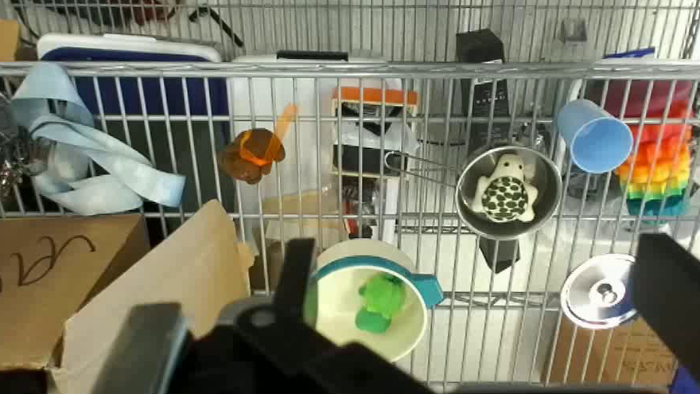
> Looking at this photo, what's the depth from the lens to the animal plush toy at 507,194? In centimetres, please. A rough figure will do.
Around 56 cm
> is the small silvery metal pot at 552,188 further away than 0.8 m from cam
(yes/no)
No
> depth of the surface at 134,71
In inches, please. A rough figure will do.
Around 21 in
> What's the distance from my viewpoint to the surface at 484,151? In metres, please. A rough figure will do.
Around 0.55 m
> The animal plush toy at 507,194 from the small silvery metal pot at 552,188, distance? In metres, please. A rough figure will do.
Around 0.04 m
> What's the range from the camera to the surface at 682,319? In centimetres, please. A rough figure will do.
Around 13 cm
